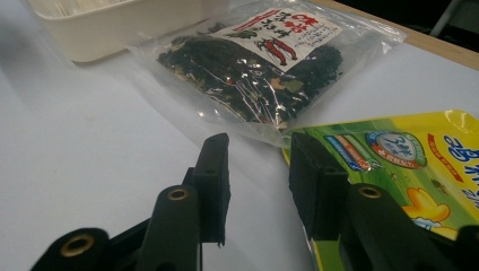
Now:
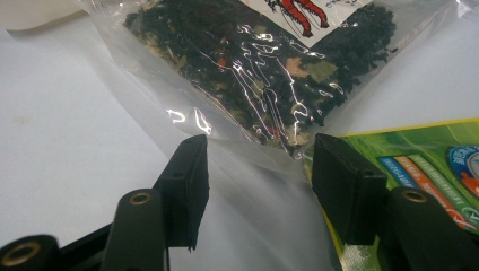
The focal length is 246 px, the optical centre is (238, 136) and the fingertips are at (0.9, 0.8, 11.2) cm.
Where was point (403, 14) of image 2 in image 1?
[346, 51]
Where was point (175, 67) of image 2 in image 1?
[197, 86]
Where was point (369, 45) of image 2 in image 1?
[324, 70]
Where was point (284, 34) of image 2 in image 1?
[268, 64]
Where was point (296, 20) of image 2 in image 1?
[276, 56]
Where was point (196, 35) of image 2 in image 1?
[210, 66]
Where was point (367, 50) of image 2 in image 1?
[323, 73]
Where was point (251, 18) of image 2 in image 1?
[246, 55]
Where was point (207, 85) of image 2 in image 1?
[220, 96]
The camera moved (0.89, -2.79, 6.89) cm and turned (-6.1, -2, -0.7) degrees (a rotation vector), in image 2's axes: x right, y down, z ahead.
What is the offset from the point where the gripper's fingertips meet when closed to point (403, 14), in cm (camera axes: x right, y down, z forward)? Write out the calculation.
In image 1: (346, 51)
Lens distortion: small
Corrected for the turn = (346, 51) rotated by (6.1, 2, 0.7) degrees = (363, 20)
Parallax in x = 363 - 403 = -40 px
Pixels from centre = 363 - 238 = 125 px
Depth = (focal length × move right - pixels from centre × move ahead) / parallax = (246 × 0.89 - 125 × 6.89) / (-40) = (218.94 - 861.25) / (-40) = -642.31 / (-40) = 16.1 cm
Right of the camera ≈ 11.0 cm
Down from the camera ≈ -8.1 cm
Offset = (right, down, depth) - fingertips = (11.0, -8.1, 16.1) - (0.9, 0.8, 11.2) = (10.1, -8.9, 4.9) cm
Is that point where the fingertips would close? no
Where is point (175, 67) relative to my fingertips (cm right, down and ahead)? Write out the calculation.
In image 1: (197, 86)
Lens distortion: small
Corrected for the turn = (197, 86) rotated by (6.1, 2, 0.7) degrees = (206, 58)
Parallax in x = 206 - 175 = 31 px
Pixels from centre = 206 - 238 = -32 px
Depth = (focal length × move right - pixels from centre × move ahead) / parallax = (246 × 0.89 - (-32) × 6.89) / 31 = (218.94 - (-220.48)) / 31 = 439.42 / 31 = 14.2 cm
Right of the camera = (x - centre x) × depth / focal length = (175 - 238) × 14.2 / 246 = -3.6 cm
Down from the camera = (y - centre y) × depth / focal length = (67 - 136) × 14.2 / 246 = -4.0 cm
Offset = (right, down, depth) - fingertips = (-3.6, -4.0, 14.2) - (0.9, 0.8, 11.2) = (-4.5, -4.8, 3.0) cm
Is that point where the fingertips would close? no
